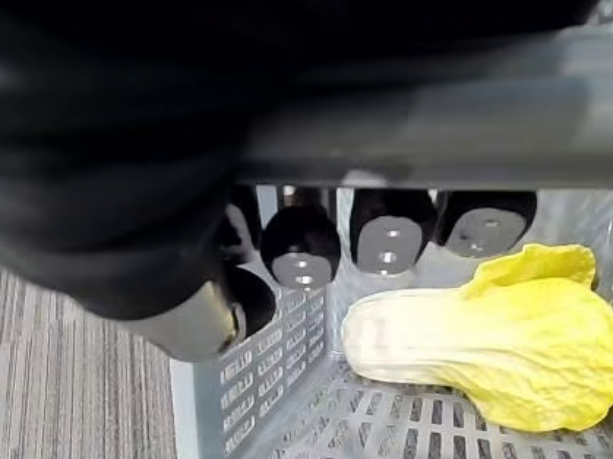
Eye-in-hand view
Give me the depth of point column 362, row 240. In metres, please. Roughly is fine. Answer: around 0.08 m
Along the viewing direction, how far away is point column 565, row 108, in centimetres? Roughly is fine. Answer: around 6 cm
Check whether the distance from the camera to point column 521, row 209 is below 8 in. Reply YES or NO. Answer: YES
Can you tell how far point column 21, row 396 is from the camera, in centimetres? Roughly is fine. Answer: around 88 cm
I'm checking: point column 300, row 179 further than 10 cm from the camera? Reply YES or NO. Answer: NO
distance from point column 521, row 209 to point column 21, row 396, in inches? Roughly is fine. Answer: around 43 in
